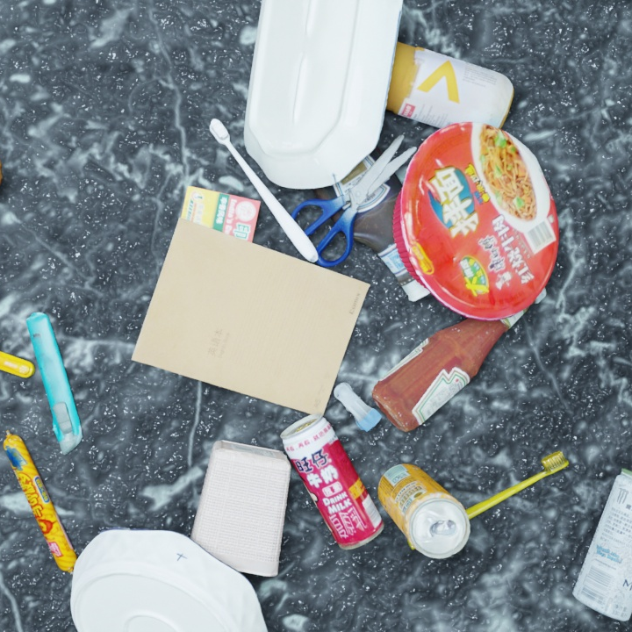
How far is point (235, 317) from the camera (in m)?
0.813
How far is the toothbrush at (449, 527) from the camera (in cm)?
85.2
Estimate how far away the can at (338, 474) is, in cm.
82.6
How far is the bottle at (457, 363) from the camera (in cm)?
82.5
